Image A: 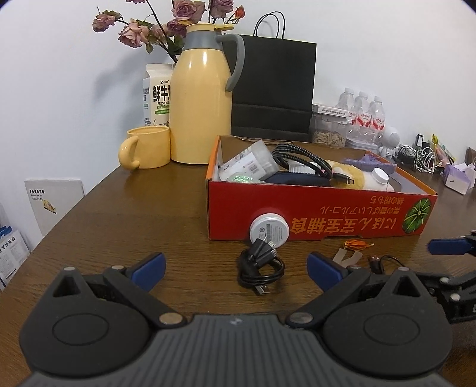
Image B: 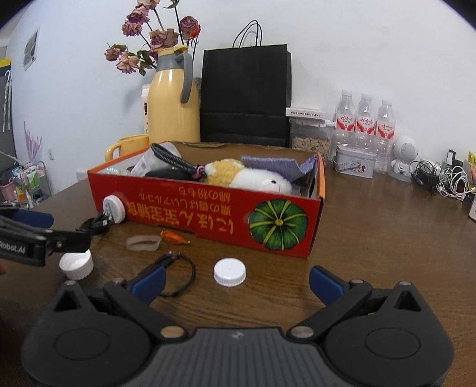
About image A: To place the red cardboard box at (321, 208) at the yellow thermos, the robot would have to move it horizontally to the left in the image.
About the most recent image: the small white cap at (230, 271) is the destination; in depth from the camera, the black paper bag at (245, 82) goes closer
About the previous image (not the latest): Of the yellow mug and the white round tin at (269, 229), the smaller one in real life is the white round tin.
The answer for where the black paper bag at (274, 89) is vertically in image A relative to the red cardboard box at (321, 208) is up.
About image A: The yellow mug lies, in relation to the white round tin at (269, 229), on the left side of it in the image.
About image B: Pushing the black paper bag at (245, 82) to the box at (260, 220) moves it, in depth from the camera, closer
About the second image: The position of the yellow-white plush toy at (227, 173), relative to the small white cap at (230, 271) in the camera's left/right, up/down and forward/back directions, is 0.008 m to the left, 0.105 m up and 0.084 m forward.
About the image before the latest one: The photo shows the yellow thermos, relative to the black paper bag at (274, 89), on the left.
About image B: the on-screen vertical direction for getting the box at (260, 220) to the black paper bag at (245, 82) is up
